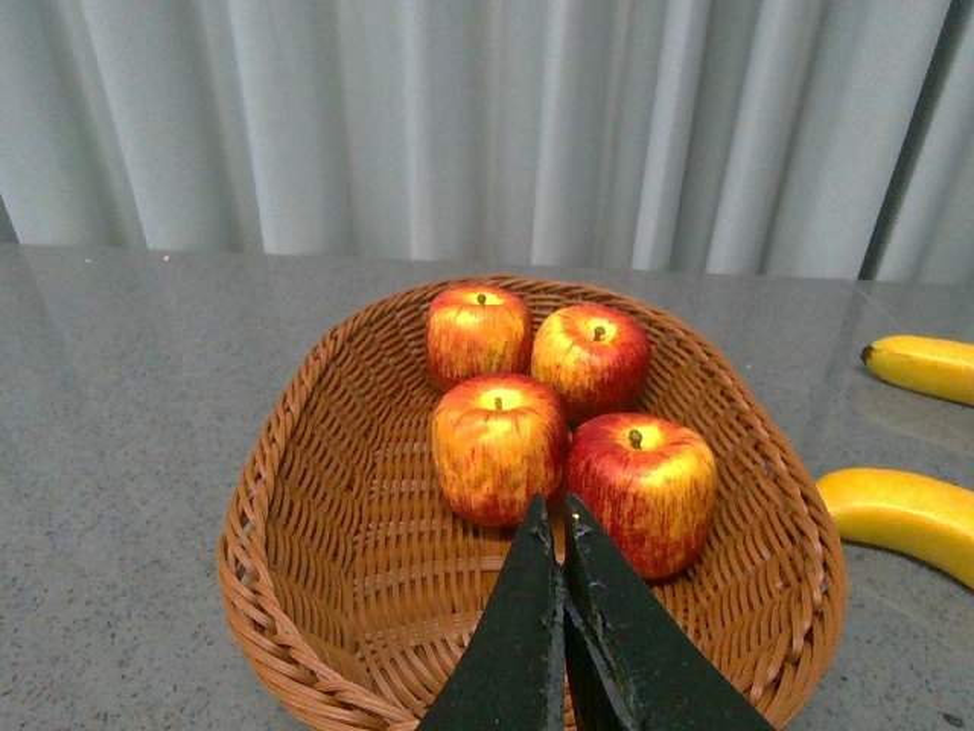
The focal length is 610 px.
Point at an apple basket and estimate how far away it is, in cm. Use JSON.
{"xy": [356, 585], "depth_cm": 26.5}
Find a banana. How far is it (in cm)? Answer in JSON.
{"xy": [918, 517], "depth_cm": 29.1}
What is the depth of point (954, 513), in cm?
28.6
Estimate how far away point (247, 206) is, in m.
0.674
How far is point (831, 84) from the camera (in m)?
0.559
